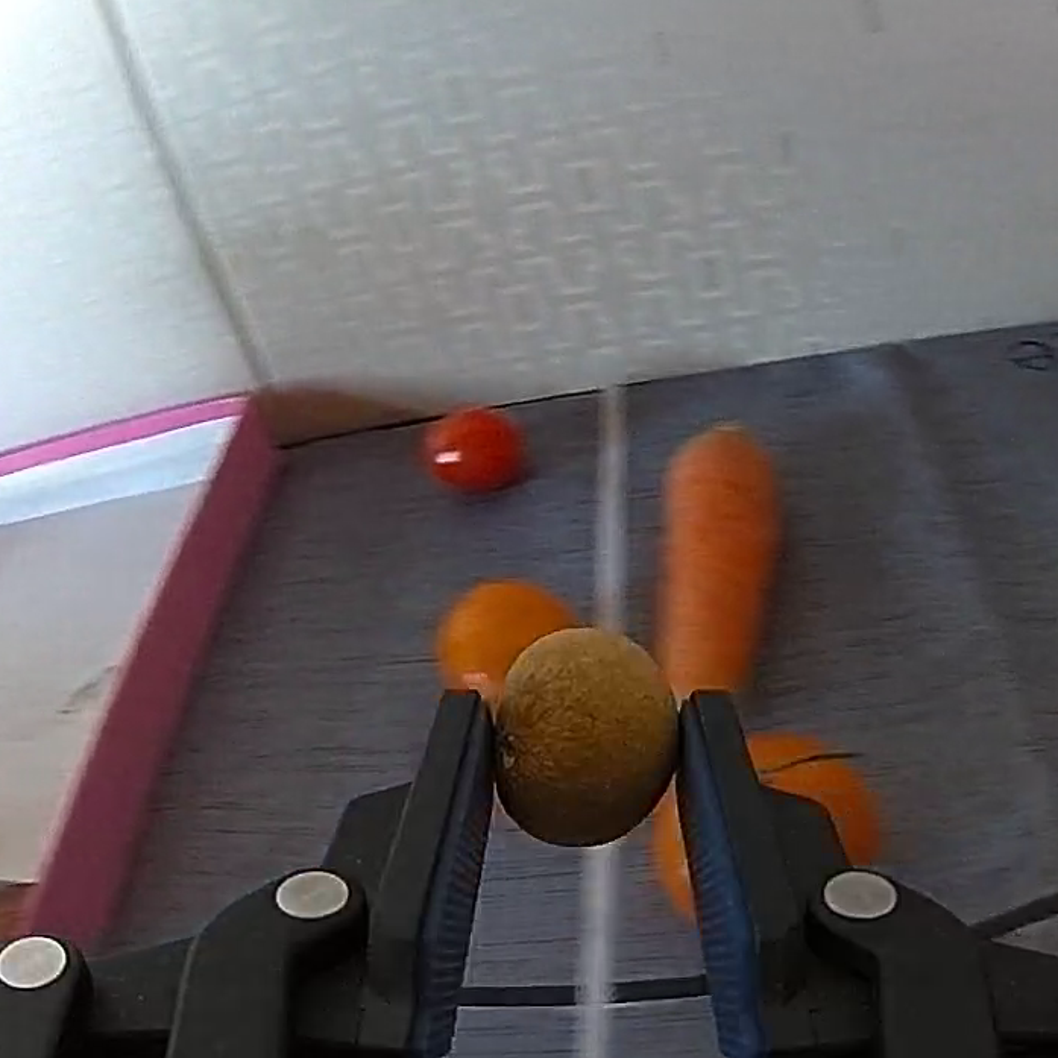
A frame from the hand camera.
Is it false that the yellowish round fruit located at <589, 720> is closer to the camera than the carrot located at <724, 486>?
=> No.
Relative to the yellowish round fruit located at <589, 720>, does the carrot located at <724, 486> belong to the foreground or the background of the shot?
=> The background.
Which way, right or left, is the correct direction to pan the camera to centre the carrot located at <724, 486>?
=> Right.
